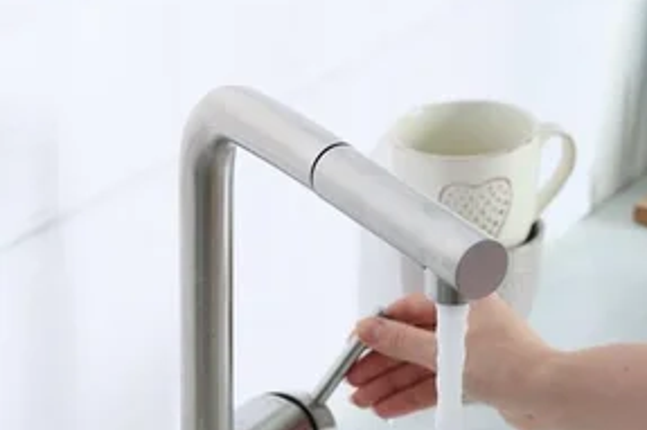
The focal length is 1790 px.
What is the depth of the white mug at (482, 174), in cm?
117.1
